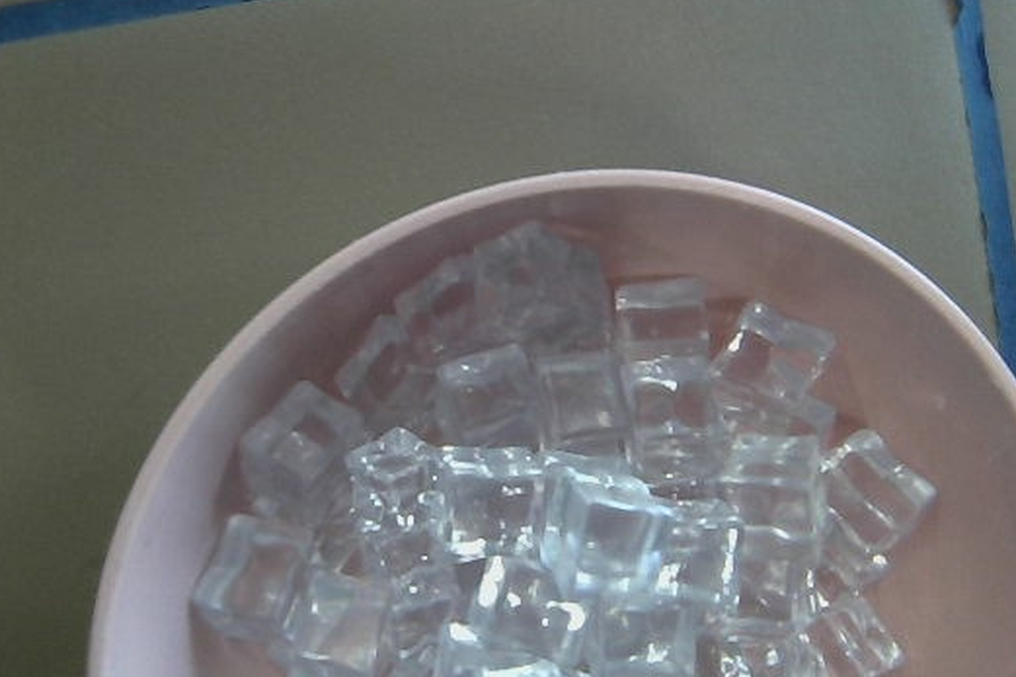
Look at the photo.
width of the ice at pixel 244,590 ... 0.02 m
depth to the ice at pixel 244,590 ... 0.22 m
